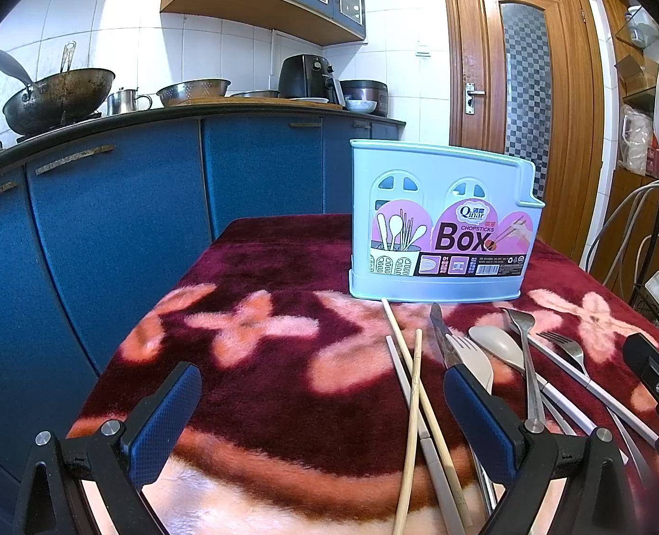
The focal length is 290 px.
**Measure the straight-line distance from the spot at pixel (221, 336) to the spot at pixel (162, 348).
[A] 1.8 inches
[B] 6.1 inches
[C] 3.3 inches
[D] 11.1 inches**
A

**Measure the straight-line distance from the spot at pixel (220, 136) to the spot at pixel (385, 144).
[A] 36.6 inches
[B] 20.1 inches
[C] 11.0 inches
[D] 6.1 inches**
B

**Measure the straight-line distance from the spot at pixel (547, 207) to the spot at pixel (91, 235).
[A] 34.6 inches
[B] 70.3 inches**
B

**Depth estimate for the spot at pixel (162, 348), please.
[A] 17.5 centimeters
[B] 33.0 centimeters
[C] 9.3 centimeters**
A

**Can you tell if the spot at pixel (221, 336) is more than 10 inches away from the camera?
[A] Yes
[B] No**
B

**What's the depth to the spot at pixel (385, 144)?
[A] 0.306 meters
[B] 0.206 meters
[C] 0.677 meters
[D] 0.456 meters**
B

